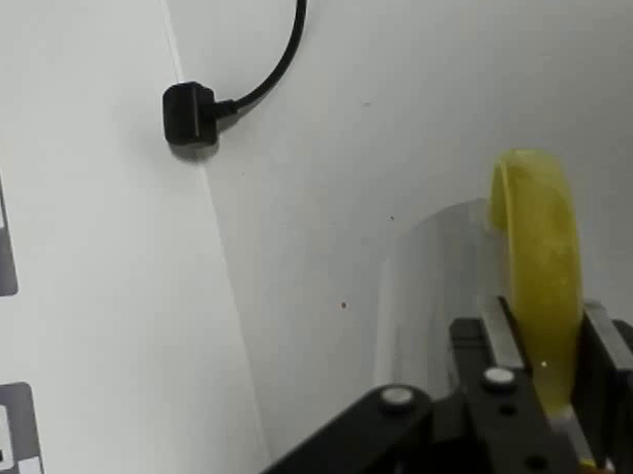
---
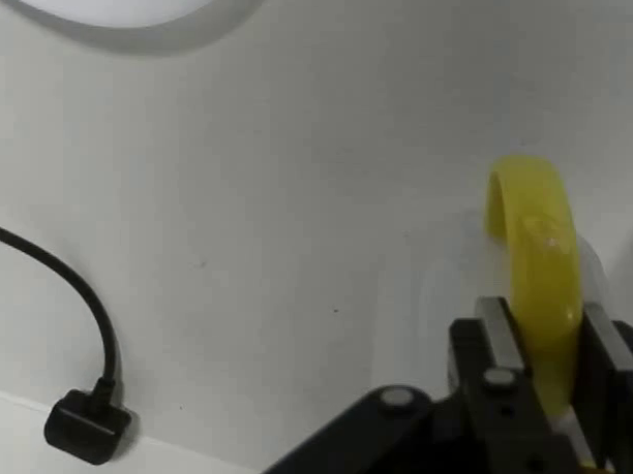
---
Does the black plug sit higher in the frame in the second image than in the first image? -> No.
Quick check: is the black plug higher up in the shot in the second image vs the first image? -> No.
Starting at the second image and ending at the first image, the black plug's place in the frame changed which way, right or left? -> Right.
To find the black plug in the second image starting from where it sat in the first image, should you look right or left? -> Left.
